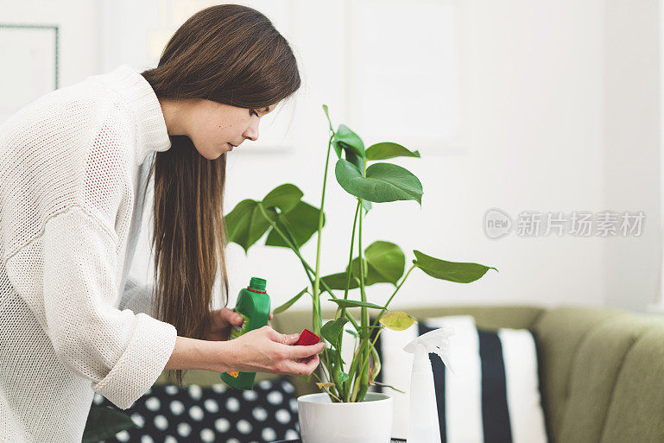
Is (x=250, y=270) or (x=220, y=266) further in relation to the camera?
(x=250, y=270)

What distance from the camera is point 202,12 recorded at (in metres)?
1.08

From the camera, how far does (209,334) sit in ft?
4.14

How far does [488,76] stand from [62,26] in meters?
1.33

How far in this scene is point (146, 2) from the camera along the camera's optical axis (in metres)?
2.07

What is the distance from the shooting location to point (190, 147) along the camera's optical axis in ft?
3.99

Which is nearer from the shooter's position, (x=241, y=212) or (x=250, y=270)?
(x=241, y=212)

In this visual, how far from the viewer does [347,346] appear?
1866mm

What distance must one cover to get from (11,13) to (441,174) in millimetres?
1388

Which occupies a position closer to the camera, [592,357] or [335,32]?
[592,357]

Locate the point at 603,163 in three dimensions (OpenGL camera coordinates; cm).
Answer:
(91, 19, -231)

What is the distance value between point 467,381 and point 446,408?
93mm

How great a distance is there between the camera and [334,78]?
217 cm

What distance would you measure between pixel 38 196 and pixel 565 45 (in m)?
1.90

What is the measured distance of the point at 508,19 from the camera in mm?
2264

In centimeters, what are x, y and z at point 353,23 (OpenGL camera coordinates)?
(7, 62, -217)

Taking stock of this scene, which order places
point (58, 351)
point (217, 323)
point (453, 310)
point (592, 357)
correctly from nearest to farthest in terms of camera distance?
1. point (58, 351)
2. point (217, 323)
3. point (592, 357)
4. point (453, 310)

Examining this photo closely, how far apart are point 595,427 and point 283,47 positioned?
3.86ft

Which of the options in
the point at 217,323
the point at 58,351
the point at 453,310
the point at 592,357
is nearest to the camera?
the point at 58,351

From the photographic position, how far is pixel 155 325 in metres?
0.93

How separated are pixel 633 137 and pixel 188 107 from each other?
5.32 ft

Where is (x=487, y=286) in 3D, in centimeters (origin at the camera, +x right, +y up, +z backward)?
(50, -21, -224)

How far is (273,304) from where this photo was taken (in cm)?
212
